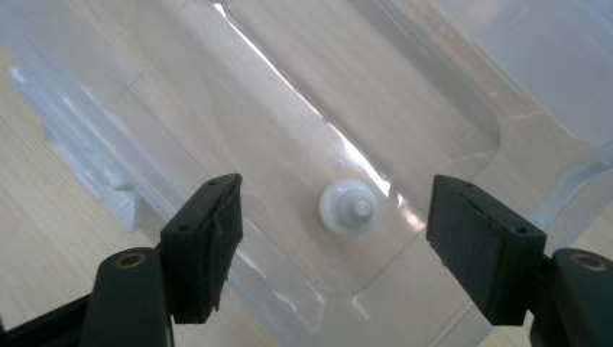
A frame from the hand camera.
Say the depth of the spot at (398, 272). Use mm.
215 mm, roughly.
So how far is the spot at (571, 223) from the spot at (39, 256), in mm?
368 mm
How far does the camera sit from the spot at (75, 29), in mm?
The depth is 220 mm.
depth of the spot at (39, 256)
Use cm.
Looks like 20.8 cm.
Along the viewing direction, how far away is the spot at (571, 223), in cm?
22.3 cm or so.
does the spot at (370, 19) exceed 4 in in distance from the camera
yes
